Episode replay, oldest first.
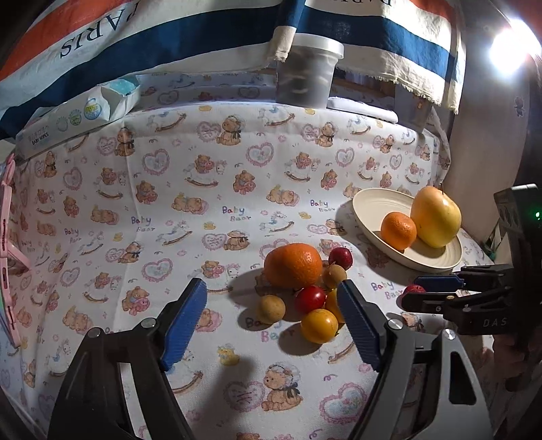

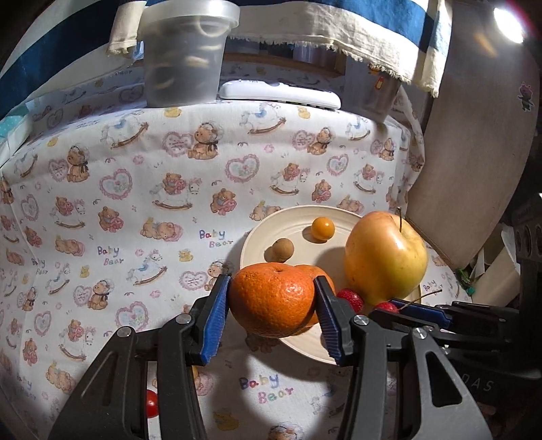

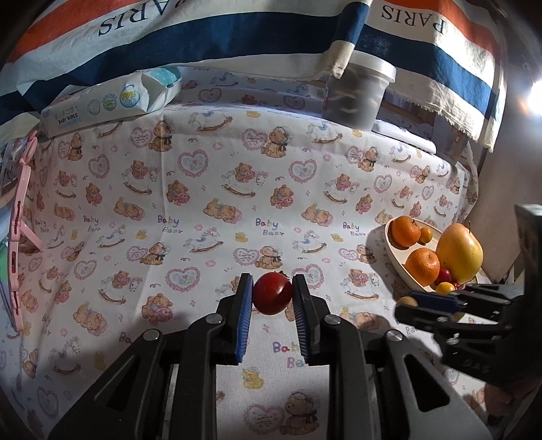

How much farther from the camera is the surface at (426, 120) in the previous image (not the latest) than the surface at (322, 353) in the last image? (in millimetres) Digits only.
193
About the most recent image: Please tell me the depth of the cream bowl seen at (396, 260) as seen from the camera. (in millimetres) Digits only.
218
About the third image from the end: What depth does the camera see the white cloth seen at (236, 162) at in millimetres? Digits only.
253
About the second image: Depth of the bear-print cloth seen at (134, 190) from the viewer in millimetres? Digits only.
173
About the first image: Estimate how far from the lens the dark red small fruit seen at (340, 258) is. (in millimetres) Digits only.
201
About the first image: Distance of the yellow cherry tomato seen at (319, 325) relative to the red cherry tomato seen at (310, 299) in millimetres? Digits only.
28
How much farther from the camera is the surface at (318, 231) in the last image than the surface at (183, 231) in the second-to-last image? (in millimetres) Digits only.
66
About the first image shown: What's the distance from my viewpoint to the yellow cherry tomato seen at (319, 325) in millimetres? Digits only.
137
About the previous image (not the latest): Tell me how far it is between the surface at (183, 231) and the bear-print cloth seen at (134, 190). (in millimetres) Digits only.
75
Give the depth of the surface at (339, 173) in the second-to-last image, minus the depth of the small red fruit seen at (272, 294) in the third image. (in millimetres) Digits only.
158
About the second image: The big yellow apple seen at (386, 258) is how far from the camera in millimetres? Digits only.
146
